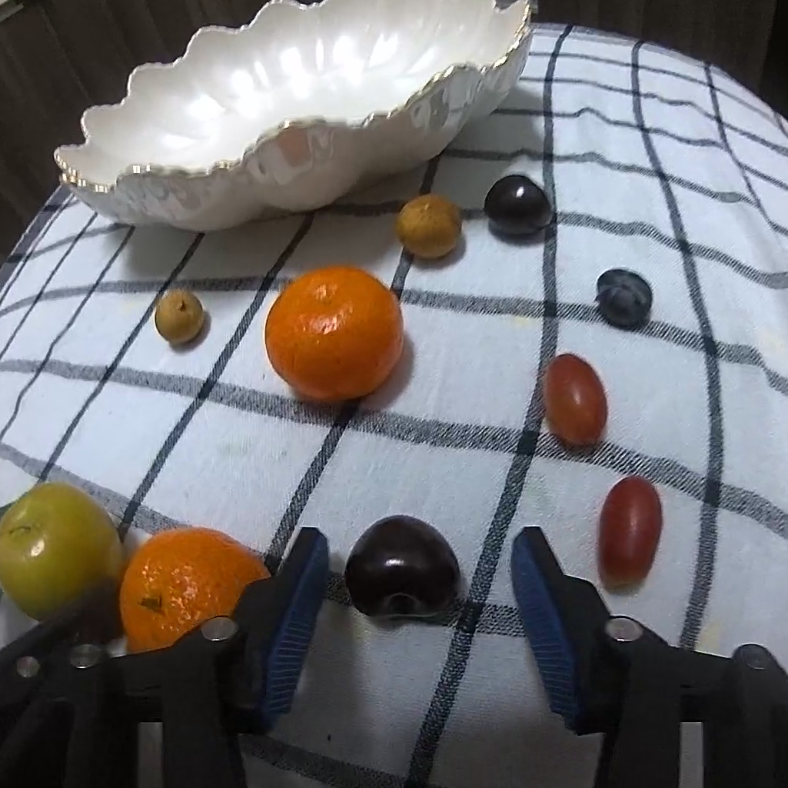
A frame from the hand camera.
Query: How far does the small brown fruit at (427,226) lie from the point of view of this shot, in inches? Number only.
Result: 6.7
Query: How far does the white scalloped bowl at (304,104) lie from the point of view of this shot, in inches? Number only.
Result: 10.6
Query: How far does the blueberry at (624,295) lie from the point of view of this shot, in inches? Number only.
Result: 5.9
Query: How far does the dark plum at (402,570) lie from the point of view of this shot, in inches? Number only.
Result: 4.2
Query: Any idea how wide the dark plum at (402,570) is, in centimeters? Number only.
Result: 2.8
